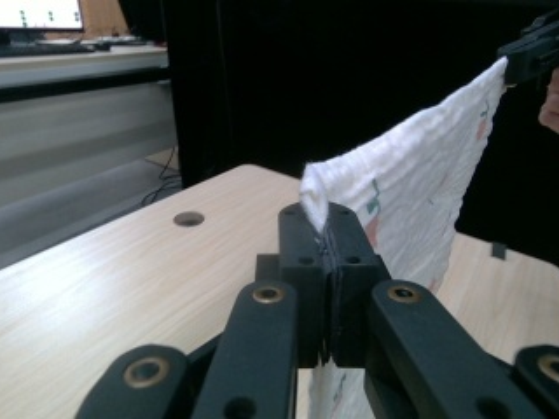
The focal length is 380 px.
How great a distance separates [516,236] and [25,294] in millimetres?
1292

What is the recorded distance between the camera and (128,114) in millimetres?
1747

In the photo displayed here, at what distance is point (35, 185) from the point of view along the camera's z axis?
149.7 cm

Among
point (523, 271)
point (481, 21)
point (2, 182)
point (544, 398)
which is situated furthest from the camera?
point (2, 182)

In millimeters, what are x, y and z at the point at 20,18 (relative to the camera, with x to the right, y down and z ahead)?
(-875, -645, 1265)

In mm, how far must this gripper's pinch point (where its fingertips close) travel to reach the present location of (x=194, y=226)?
503

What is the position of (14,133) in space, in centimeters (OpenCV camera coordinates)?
(-96.7, -27.8, 137.1)

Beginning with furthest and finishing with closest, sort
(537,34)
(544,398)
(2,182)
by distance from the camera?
(2,182) > (537,34) > (544,398)

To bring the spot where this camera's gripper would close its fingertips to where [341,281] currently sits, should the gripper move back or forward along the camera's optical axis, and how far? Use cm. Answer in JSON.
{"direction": "back", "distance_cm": 3.6}

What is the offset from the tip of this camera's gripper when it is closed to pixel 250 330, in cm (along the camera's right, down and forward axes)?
(-1.4, 1.2, -5.3)

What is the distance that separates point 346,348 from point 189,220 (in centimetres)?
55.4

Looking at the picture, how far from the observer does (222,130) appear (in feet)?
4.885

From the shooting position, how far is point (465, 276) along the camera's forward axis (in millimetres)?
518

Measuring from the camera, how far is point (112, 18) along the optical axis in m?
1.723

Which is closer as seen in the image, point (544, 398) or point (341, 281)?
point (544, 398)

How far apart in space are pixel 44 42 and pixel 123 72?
430 mm

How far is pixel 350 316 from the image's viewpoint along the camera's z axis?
3.06 inches

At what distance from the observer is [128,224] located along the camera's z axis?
0.590 metres

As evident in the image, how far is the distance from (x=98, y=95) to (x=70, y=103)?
0.128m

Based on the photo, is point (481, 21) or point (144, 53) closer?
point (481, 21)

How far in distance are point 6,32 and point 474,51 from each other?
1470 millimetres

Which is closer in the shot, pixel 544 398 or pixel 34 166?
pixel 544 398

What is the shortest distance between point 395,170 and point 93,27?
1.905 metres

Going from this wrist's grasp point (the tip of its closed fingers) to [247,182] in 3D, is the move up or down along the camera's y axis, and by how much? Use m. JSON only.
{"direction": "up", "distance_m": 0.060}

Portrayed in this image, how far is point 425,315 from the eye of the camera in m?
0.065

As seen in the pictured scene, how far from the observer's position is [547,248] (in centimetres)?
116.6

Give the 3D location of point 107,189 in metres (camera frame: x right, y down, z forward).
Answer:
(-0.950, -0.111, 2.084)
